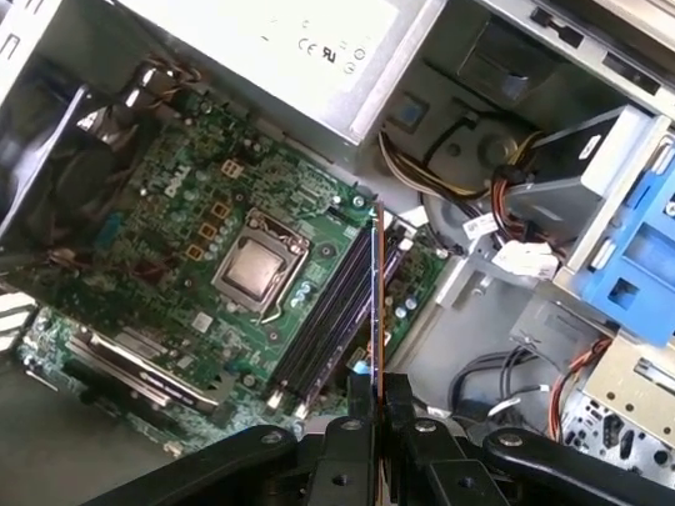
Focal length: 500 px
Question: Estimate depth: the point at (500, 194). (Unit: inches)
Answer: 12.8 in

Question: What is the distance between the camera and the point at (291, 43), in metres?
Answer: 0.218 m

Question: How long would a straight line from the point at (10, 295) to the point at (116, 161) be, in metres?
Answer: 0.129 m

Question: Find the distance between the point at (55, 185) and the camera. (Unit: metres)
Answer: 0.249 m

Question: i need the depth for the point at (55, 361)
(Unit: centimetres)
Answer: 37.8 cm

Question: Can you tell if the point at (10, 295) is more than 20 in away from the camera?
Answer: no

